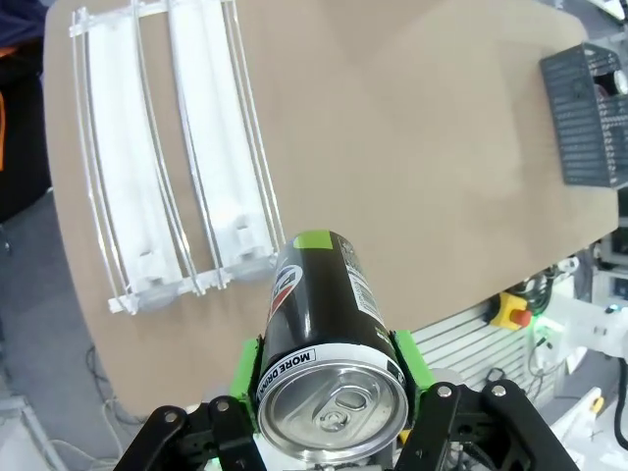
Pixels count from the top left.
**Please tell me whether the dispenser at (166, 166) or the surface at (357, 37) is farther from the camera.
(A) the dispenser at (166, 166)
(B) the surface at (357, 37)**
(B) the surface at (357, 37)

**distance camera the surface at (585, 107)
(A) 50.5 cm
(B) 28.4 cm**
(A) 50.5 cm

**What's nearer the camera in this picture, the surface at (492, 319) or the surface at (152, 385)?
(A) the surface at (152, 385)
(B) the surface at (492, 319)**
(A) the surface at (152, 385)

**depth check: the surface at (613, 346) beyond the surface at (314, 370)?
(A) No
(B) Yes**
(B) Yes

